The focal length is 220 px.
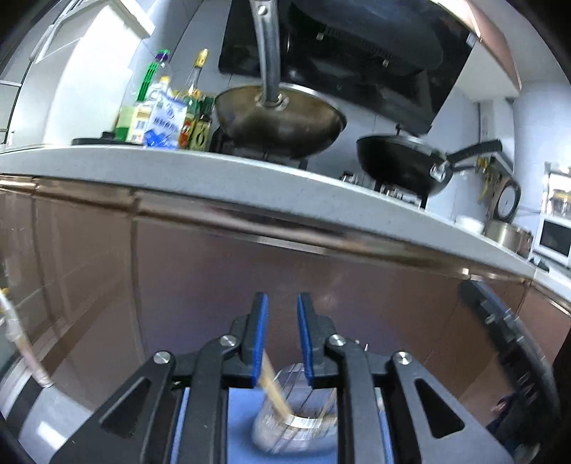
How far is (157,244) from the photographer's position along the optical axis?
0.765ft

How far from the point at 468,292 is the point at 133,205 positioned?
342mm

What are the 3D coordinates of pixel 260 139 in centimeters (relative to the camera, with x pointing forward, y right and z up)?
(44.9, -5.0, 22.3)

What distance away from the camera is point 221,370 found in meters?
0.06

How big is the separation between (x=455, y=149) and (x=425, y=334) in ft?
3.39

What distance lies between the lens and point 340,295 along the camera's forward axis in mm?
278

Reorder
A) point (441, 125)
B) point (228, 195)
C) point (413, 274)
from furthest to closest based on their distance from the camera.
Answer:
point (441, 125) > point (413, 274) > point (228, 195)

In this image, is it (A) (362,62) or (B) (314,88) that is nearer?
(A) (362,62)

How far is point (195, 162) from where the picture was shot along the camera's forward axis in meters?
0.21

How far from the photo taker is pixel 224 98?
383 mm

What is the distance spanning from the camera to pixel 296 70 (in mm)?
615

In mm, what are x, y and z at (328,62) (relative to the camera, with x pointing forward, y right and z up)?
(575, 162, 628)

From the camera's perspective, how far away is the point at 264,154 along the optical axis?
0.52 meters

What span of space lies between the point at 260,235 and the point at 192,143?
0.56 m

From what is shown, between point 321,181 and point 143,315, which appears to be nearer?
point 321,181

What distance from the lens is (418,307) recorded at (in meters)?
0.31

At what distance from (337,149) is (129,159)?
75.3cm

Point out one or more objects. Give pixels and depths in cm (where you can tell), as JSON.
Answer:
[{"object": "wooden chopstick", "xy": [273, 391], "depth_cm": 17.4}, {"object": "wire utensil holder", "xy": [296, 425]}]
